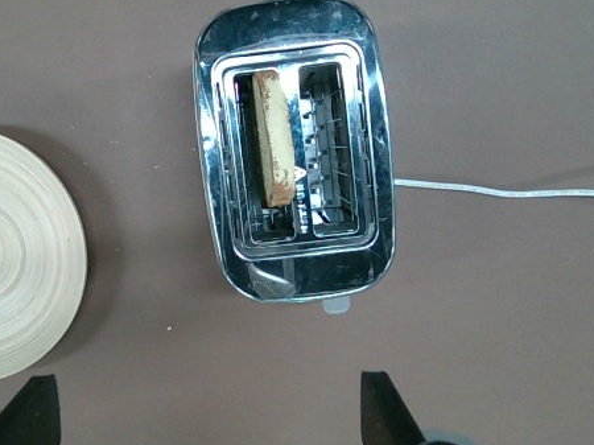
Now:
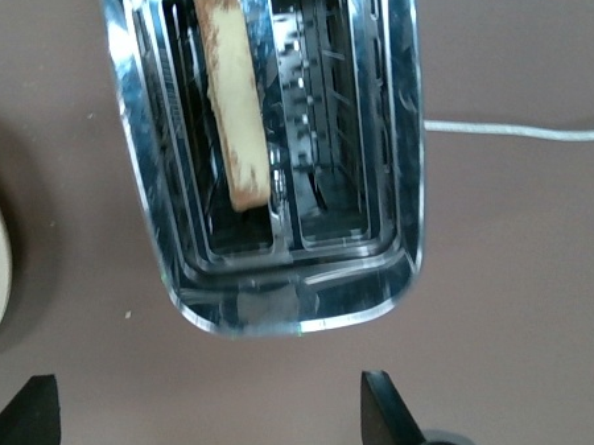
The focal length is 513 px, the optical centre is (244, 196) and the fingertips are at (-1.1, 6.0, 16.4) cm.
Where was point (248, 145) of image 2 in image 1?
[284, 156]
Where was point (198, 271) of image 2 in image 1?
[243, 251]
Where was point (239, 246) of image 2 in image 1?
[271, 238]
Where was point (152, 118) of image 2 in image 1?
[221, 146]
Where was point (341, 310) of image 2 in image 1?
[340, 286]
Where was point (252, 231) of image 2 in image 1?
[280, 231]
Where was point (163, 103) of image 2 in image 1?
[228, 139]
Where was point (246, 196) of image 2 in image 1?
[280, 186]
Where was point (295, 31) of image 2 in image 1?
[309, 110]
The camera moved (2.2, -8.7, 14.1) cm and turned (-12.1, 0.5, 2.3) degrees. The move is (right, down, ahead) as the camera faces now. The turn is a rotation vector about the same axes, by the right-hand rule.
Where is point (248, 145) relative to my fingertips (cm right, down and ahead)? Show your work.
In image 1: (284, 156)
Lens distortion: small
Corrected for the turn = (284, 156) rotated by (12.1, -0.5, -2.3) degrees = (277, 42)
Shift in y = 42 - 145 = -103 px
Pixels from centre = 42 - 196 = -154 px
Depth = (focal length · move down - pixels from centre · move ahead) / shift = (513 · (-8.7) - (-154) · 14.1) / (-103) = (-4463.1 - (-2171.4)) / (-103) = -2291.7 / (-103) = 22.2 cm
Right of the camera = (x - centre x) · depth / focal length = (248 - 244) · 22.2 / 513 = 0.2 cm
Down from the camera = (y - centre y) · depth / focal length = (145 - 196) · 22.2 / 513 = -2.2 cm
Offset = (right, down, depth) - fingertips = (0.2, -2.2, 22.2) - (-1.1, 6.0, 16.4) = (1.3, -8.2, 5.8) cm
Between the fingers? no
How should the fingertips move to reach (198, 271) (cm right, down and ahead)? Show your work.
In image 1: (243, 251)
Lens distortion: small
Corrected for the turn = (243, 251) rotated by (12.1, -0.5, -2.3) degrees = (239, 142)
Shift in y = 142 - 271 = -129 px
Pixels from centre = 142 - 196 = -54 px
Depth = (focal length · move down - pixels from centre · move ahead) / shift = (513 · (-8.7) - (-54) · 14.1) / (-129) = (-4463.1 - (-761.4)) / (-129) = -3701.7 / (-129) = 28.7 cm
Right of the camera = (x - centre x) · depth / focal length = (198 - 244) · 28.7 / 513 = -2.6 cm
Down from the camera = (y - centre y) · depth / focal length = (271 - 196) · 28.7 / 513 = 4.2 cm
Offset = (right, down, depth) - fingertips = (-2.6, 4.2, 28.7) - (-1.1, 6.0, 16.4) = (-1.5, -1.8, 12.3) cm
Between the fingers? no
